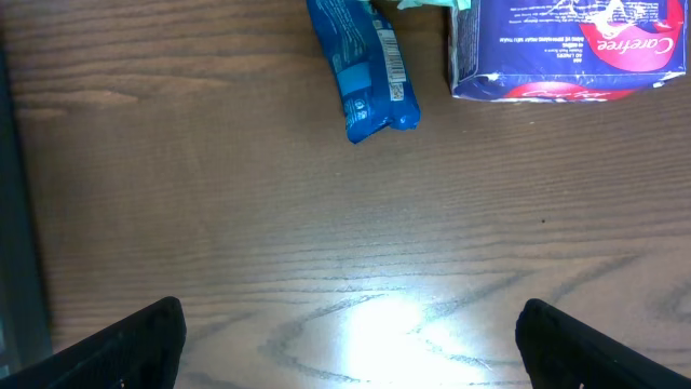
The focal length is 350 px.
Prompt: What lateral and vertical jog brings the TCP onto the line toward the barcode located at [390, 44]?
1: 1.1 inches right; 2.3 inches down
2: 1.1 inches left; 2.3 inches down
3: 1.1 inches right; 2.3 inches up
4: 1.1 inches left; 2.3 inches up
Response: 3

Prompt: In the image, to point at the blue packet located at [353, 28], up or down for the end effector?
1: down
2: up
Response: 2

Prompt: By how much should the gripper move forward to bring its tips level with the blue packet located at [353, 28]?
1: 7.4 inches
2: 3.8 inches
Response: 1

